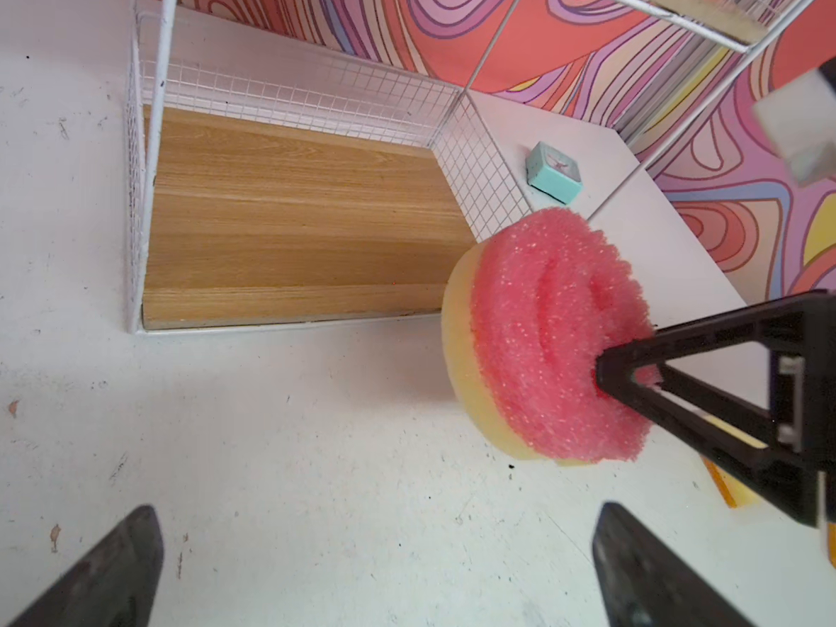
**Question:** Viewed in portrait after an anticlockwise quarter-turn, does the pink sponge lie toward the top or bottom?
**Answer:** Top.

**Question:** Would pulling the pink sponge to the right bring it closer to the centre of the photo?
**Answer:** No.

